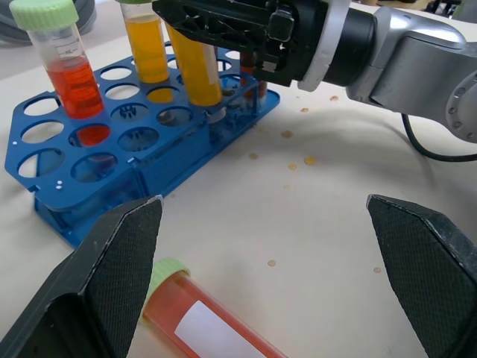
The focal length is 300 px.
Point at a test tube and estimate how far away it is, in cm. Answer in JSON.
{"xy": [141, 20], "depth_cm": 22.1}
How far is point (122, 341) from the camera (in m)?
0.068
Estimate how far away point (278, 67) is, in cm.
18.8
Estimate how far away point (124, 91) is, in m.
0.258
